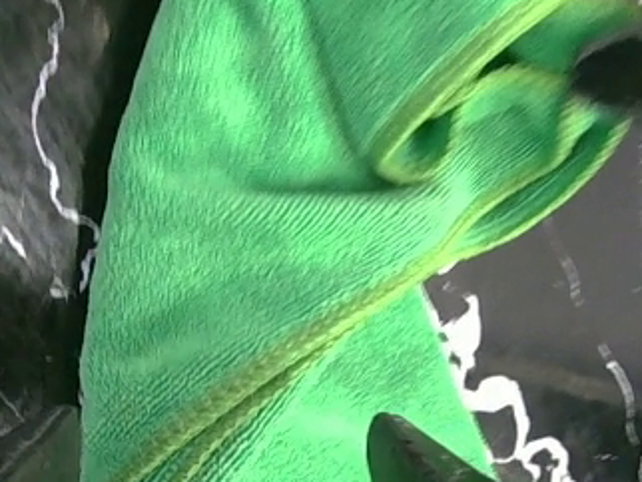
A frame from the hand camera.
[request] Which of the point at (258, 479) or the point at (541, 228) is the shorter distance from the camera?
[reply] the point at (258, 479)
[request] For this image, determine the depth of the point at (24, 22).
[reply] about 6.3 inches
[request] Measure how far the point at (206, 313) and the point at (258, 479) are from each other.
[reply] about 2.1 inches
